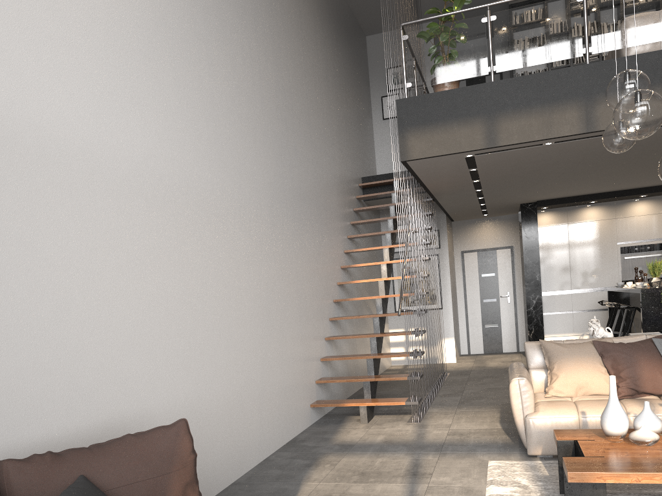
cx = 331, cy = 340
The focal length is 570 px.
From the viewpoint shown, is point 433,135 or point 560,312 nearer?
point 433,135

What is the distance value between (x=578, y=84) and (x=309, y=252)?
3.11 metres

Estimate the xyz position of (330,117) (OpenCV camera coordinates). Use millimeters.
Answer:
(-13, -2988, 7580)

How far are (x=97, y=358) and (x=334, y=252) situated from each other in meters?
4.74

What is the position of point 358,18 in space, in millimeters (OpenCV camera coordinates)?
(458, -5369, 9437)

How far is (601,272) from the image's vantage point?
9.49 meters

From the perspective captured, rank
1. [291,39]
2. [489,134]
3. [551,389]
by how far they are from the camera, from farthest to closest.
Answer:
[291,39] → [489,134] → [551,389]

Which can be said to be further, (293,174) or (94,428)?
(293,174)

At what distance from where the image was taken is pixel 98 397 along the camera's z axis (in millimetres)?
3008

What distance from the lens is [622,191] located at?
888 centimetres

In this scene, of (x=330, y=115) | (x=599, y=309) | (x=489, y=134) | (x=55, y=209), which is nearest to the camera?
(x=55, y=209)

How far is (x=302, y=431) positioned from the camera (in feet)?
19.3

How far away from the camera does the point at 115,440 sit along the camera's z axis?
2286 millimetres

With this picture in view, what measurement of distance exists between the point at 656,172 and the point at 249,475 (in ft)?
21.9

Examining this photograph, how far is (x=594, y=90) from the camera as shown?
16.6ft

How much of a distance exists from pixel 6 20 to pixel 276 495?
10.2ft

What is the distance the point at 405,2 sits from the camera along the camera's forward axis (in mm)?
6948

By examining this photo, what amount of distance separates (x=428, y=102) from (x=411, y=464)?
137 inches

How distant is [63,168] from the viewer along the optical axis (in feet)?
9.38

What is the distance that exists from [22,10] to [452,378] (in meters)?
7.02

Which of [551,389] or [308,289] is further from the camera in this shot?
[308,289]

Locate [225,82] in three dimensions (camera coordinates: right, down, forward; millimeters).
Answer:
(-867, -2130, 4672)

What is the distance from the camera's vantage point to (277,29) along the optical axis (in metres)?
5.88
